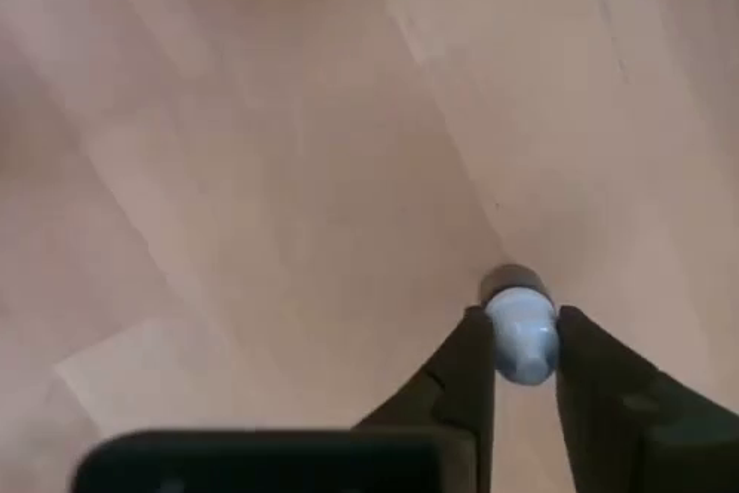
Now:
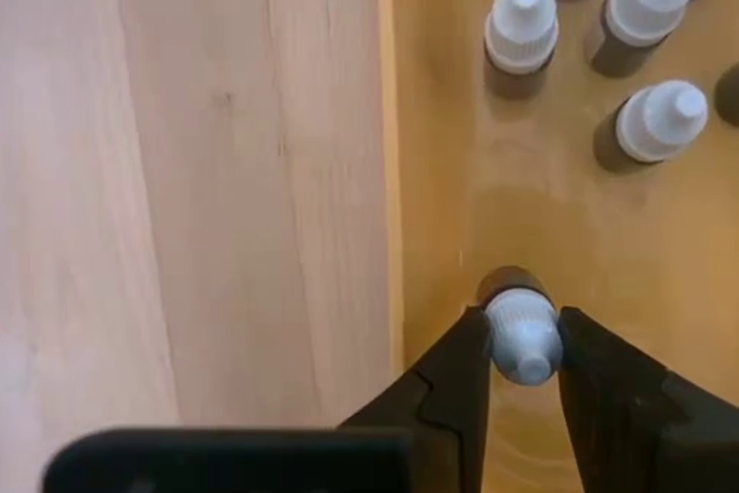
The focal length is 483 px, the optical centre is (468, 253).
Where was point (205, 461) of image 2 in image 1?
on the gripper
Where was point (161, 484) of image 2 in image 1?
on the gripper
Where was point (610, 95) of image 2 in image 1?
out of view
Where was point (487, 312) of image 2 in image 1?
on the gripper
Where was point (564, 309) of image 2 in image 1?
on the gripper
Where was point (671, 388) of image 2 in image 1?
on the gripper
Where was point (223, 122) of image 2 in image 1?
out of view
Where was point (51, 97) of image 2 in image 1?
out of view
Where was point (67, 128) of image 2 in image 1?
out of view
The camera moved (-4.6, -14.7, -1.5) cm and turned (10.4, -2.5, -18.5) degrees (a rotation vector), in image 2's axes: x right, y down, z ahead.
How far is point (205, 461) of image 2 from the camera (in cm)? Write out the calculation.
Match in image 1: it moves with the camera, so can't triangulate
Depth: about 3.5 cm
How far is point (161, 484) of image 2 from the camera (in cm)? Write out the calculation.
Match in image 1: it moves with the camera, so can't triangulate
Depth: about 3.6 cm
